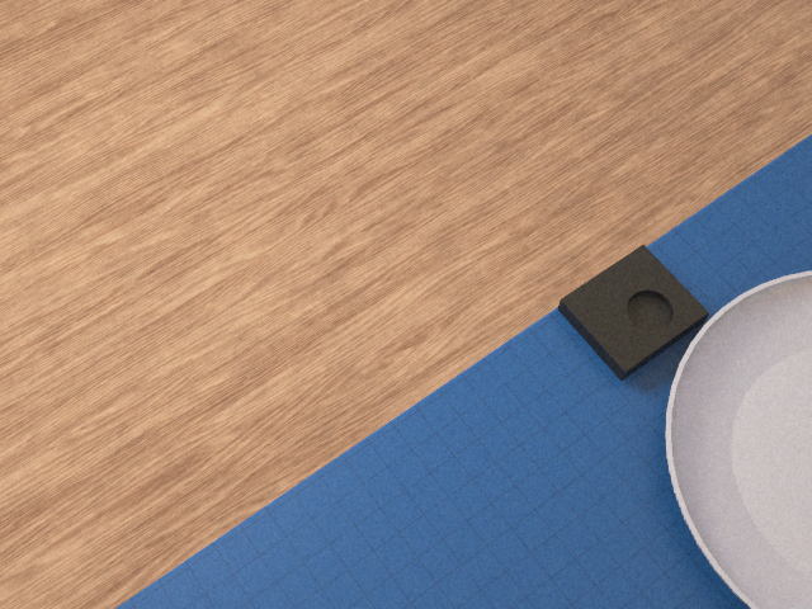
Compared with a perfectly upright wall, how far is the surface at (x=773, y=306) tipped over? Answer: 63 deg
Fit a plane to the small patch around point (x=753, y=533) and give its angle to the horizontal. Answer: 13 deg
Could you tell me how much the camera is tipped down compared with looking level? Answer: 62 deg
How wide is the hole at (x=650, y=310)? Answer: 30 millimetres
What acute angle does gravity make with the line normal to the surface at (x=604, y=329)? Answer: 0 deg
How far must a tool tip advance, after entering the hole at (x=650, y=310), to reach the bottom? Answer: 6 millimetres
